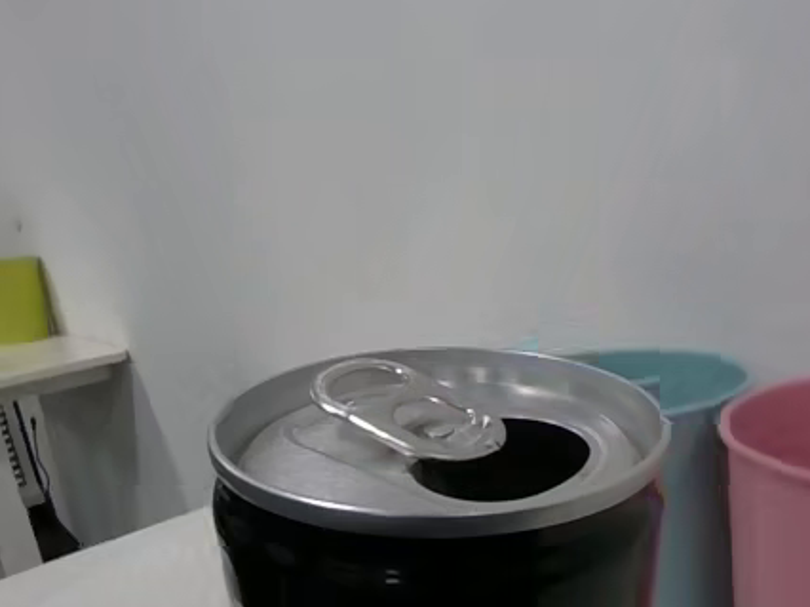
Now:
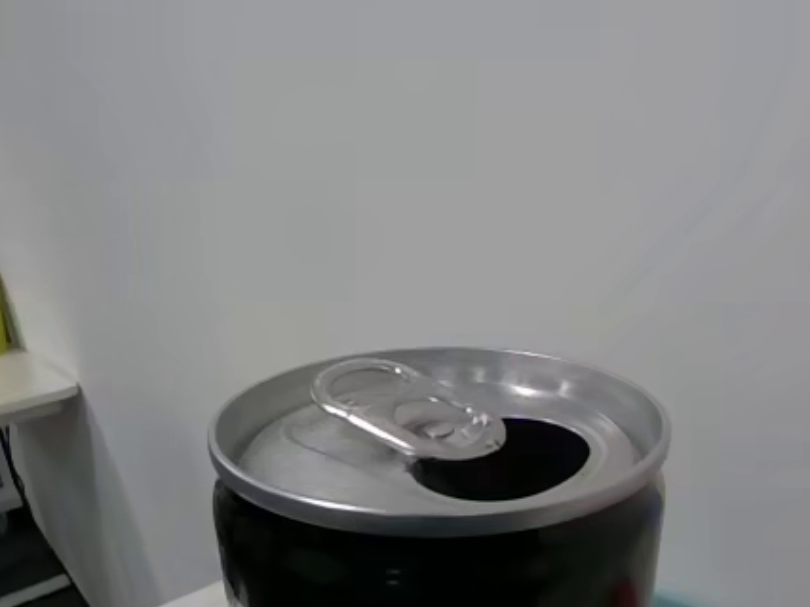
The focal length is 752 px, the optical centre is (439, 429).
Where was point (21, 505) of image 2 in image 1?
[44, 501]
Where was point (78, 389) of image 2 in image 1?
[127, 354]
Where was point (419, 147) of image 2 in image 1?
[468, 54]
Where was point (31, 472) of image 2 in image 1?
[57, 463]
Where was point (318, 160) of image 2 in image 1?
[383, 82]
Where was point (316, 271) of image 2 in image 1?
[378, 174]
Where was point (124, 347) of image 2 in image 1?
[181, 296]
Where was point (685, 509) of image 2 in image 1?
[668, 277]
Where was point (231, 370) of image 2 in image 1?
[293, 284]
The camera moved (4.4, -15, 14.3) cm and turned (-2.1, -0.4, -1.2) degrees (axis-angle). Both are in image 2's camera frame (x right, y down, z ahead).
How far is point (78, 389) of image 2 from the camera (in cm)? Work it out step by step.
Same point in image 1: (127, 354)
Lens distortion: small
Corrected for the turn = (127, 354) rotated by (2.1, 0.4, 1.2) degrees = (134, 320)
Shift in y = 320 - 389 = -69 px
Pixels from centre = 320 - 429 = -109 px
Depth = (focal length * move down - pixels from centre * move ahead) / shift = (752 * (-15) - (-109) * 14.3) / (-69) = (-11280 - (-1558.7)) / (-69) = -9721.3 / (-69) = 140.9 cm
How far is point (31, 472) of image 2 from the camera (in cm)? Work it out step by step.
Same point in image 1: (57, 463)
Lens distortion: small
Corrected for the turn = (57, 463) rotated by (2.1, 0.4, 1.2) degrees = (64, 427)
Shift in y = 427 - 472 = -45 px
Pixels from centre = 427 - 429 = -2 px
Depth = (focal length * move down - pixels from centre * move ahead) / shift = (752 * (-15) - (-2) * 14.3) / (-45) = (-11280 - (-28.6)) / (-45) = -11251.4 / (-45) = 250.0 cm
